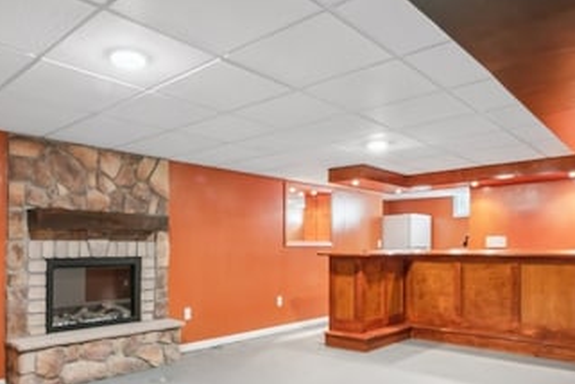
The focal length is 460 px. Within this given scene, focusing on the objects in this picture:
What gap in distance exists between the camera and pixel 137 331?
4.17 metres

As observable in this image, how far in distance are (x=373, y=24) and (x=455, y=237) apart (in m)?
9.23

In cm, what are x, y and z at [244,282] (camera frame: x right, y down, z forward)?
(-59, 121, 594)

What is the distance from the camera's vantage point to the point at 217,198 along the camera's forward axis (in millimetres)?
5690

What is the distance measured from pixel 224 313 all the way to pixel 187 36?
404 centimetres

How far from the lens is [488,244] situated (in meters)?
6.90

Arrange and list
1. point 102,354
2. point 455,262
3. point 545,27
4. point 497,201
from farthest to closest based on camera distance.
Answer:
point 497,201 > point 455,262 > point 102,354 > point 545,27

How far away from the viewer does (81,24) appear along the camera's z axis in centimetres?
213

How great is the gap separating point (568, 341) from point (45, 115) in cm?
546

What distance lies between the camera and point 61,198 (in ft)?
13.6

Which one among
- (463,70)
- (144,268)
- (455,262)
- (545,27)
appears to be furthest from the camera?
(455,262)

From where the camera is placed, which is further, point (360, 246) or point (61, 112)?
point (360, 246)

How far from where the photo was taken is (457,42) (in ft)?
7.32

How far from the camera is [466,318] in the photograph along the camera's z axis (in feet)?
18.5

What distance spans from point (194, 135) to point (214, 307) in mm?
2366

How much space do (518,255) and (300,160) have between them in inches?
104

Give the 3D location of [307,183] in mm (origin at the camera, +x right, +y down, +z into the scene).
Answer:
(258, -77, 7112)

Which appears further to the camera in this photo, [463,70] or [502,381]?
[502,381]

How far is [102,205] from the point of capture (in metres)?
4.43

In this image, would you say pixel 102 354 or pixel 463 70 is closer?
pixel 463 70

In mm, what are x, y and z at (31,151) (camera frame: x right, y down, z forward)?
(-2276, -343, 3969)

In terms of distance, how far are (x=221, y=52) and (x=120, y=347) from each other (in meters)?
2.93

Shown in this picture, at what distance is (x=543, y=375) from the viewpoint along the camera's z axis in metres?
4.36
